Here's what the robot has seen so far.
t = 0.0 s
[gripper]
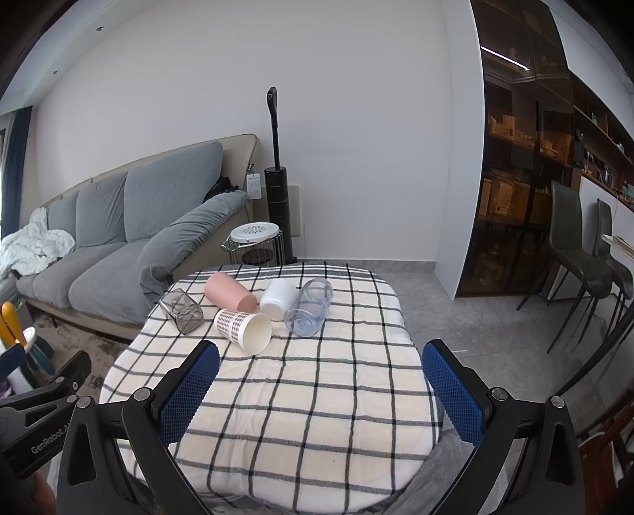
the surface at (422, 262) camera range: 156 centimetres.
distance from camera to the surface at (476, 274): 130 centimetres.
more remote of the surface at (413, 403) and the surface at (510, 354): The surface at (510, 354).
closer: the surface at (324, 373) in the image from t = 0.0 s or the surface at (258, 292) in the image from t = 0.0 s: The surface at (324, 373) in the image from t = 0.0 s.
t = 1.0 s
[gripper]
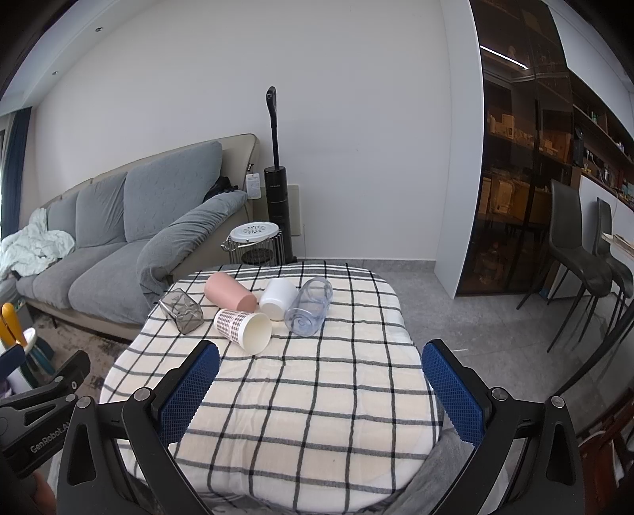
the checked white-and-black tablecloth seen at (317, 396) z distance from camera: 32 centimetres.
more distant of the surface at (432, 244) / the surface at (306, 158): The surface at (432, 244).
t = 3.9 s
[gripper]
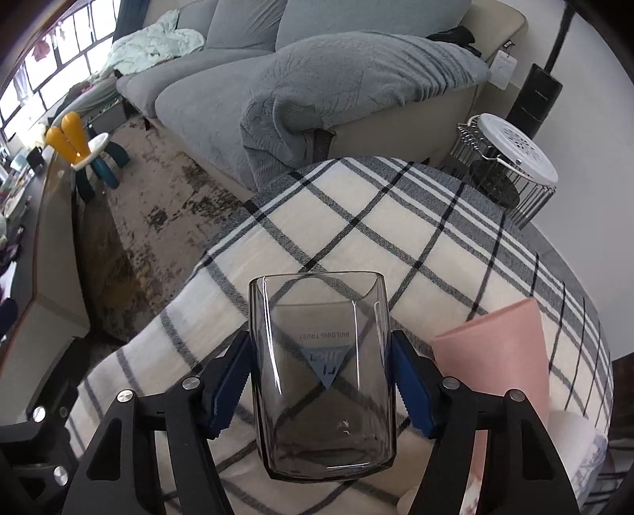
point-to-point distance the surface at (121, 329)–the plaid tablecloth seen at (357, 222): 80 centimetres.
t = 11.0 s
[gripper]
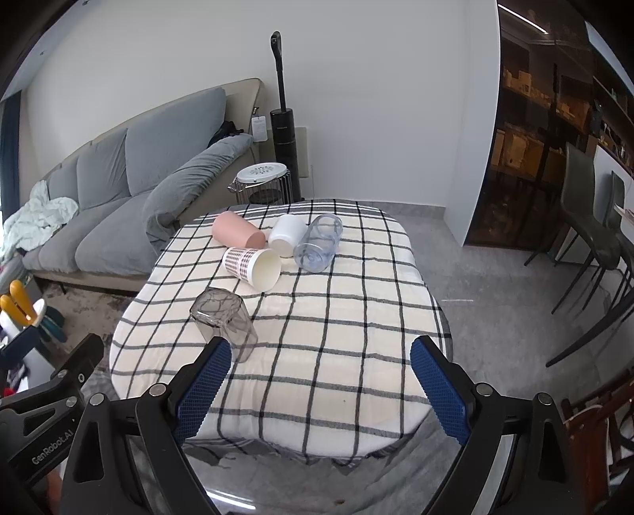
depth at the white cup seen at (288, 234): 44 centimetres.
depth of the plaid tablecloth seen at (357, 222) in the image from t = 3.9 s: 19 centimetres.
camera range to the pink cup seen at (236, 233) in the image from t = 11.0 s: 45 centimetres.
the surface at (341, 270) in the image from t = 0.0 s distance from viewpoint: 65 centimetres.
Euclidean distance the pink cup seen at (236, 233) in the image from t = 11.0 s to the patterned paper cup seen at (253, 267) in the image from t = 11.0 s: 12 centimetres.
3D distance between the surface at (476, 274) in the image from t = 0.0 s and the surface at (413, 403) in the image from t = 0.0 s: 131 centimetres.
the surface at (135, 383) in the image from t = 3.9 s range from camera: 12 centimetres.
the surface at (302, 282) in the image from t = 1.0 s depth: 60 centimetres.
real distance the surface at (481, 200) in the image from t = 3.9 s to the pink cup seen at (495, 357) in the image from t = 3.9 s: 21 centimetres.
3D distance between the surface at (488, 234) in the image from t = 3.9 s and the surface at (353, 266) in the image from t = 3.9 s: 15 centimetres.
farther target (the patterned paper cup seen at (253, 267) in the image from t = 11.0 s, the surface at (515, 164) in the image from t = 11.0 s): The surface at (515, 164) in the image from t = 11.0 s.
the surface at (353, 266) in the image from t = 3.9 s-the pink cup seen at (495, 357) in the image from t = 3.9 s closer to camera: The pink cup seen at (495, 357) in the image from t = 3.9 s.
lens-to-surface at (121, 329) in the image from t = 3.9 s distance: 57 centimetres.
